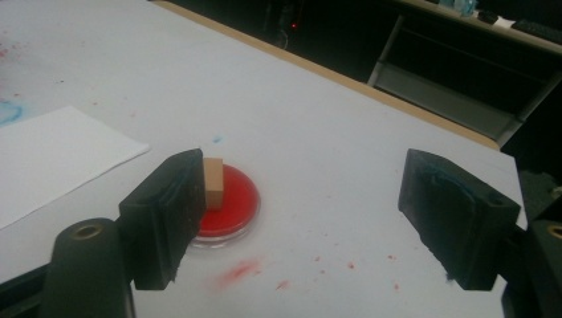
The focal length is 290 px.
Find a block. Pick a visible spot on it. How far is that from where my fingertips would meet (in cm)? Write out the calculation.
Where the fingertips would meet: at (303, 175), depth: about 11.2 cm
Block: at (212, 183), depth: about 20.8 cm
Ahead = object depth - fingertip depth = 20.8 - 11.2 = 9.6 cm
Right of the fingertips: about -5.8 cm
Down from the fingertips: about 1.1 cm
Total distance = sqrt(ahead^2 + right^2 + down^2) = sqrt(9.6^2 + (-5.8)^2 + 1.1^2) = 11.3 cm
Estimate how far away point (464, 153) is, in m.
0.41
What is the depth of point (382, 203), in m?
0.29
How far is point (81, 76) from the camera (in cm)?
34.5
